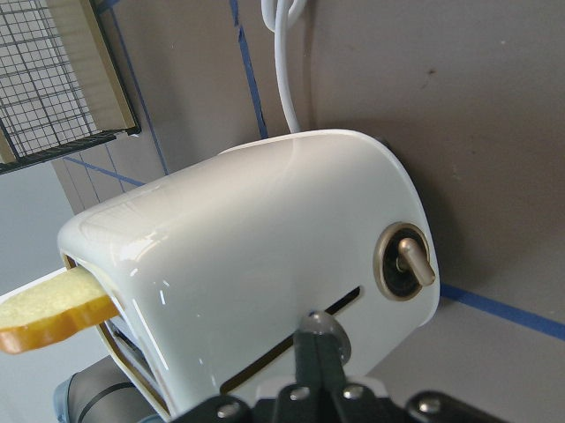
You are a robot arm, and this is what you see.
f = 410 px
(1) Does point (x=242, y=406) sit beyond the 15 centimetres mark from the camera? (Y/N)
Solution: N
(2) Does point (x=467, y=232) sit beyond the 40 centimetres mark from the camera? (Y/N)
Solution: N
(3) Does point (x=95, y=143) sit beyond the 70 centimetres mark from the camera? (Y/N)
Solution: N
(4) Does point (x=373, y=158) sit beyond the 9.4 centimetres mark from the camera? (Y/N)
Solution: Y
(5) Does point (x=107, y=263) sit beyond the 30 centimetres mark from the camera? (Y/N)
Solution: N
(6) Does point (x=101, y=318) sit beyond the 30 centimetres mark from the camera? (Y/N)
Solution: N
